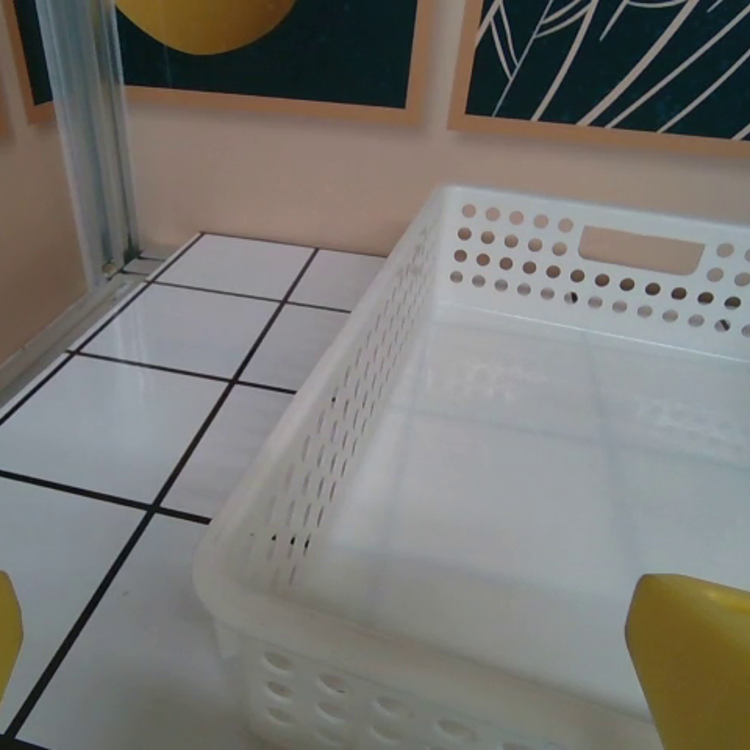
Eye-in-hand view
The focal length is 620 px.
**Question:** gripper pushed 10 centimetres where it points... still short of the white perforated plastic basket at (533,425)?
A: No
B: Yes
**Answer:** B

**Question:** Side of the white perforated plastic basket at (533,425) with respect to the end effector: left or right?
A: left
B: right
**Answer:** B

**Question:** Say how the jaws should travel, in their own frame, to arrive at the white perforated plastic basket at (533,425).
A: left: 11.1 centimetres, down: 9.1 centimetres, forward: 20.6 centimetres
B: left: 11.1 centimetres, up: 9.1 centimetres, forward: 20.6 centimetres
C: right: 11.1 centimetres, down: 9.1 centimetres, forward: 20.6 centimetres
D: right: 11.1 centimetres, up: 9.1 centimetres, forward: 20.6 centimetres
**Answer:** C

